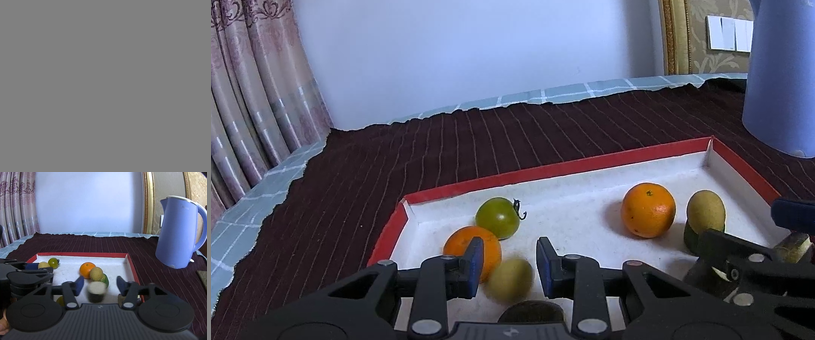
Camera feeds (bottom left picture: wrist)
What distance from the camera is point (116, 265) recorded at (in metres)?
0.279

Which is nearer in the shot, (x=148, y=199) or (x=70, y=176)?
(x=148, y=199)

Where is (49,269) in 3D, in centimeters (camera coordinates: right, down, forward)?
(-10.5, 3.4, 18.1)

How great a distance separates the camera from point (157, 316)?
0.131 feet

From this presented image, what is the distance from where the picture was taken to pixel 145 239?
0.452m

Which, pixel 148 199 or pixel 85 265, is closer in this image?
pixel 85 265

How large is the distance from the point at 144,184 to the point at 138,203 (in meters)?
0.189

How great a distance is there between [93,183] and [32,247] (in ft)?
2.312

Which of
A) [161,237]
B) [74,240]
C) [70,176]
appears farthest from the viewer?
[70,176]

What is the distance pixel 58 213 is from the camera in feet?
2.963

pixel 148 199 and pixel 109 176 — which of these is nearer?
pixel 148 199

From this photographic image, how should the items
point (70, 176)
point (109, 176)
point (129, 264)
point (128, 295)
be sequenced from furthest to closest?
point (70, 176) > point (109, 176) > point (129, 264) > point (128, 295)

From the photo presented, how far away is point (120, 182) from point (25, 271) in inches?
33.10

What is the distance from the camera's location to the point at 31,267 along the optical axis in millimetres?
173

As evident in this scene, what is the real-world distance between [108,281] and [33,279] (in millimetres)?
150

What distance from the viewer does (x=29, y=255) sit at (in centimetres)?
35.9

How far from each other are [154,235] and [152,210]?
0.181 metres

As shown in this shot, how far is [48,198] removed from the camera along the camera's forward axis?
849 millimetres

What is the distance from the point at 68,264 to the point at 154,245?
14.82 inches

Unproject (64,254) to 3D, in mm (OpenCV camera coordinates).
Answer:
(-113, 3, 295)

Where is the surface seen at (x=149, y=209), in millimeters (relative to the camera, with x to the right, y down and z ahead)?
(348, -308, 562)

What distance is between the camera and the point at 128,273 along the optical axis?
0.240 metres

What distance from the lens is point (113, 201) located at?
71.5 centimetres
